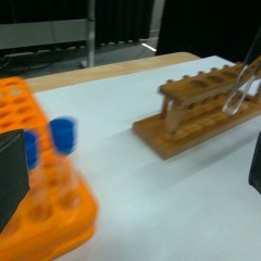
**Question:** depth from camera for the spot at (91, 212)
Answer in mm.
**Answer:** 168 mm

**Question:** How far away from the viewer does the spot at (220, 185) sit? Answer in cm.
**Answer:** 27 cm

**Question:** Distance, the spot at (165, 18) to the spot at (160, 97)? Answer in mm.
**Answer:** 1230 mm

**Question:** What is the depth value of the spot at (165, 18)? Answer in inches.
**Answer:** 57 in

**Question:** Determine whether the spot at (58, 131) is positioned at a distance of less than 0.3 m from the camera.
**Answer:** yes

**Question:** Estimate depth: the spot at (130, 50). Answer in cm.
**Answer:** 241 cm

